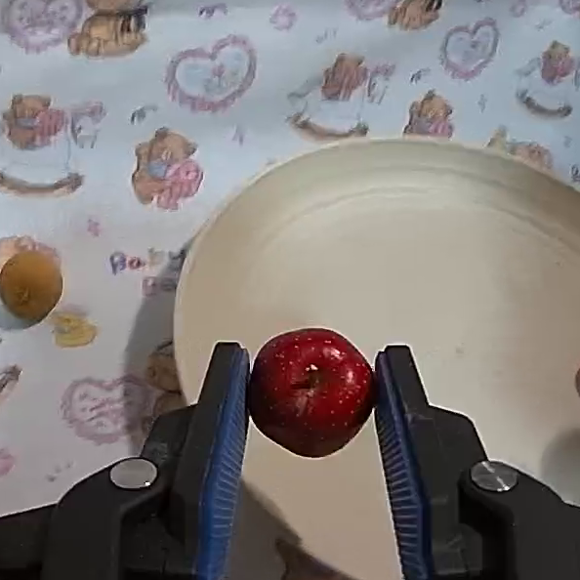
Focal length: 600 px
Would you say the small red fruit at <310, 385> or the cream plate is farther from the camera? -> cream plate
Set the gripper width for the small red fruit at <310, 385>: how wide is it? In millimetres, please. Number only. -> 24
Using depth, how far is the small red fruit at <310, 385> from the cream plate at <456, 253>? In millimetres, please. Number only. -> 144
